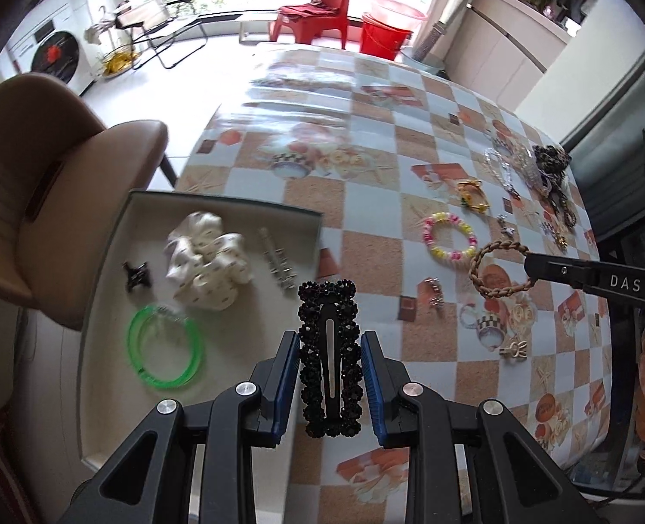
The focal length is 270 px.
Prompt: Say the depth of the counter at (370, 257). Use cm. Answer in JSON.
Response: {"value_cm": 26.1}

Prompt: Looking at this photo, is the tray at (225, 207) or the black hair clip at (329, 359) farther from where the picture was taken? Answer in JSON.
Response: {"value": "tray"}

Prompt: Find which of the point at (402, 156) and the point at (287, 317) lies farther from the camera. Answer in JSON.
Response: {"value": "point at (402, 156)"}

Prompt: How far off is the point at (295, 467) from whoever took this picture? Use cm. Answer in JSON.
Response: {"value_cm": 18.1}

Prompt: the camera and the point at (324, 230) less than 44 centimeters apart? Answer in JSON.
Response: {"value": true}

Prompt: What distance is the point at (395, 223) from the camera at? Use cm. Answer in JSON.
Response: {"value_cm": 27.8}

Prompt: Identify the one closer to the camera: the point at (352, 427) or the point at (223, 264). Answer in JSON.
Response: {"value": "point at (352, 427)"}

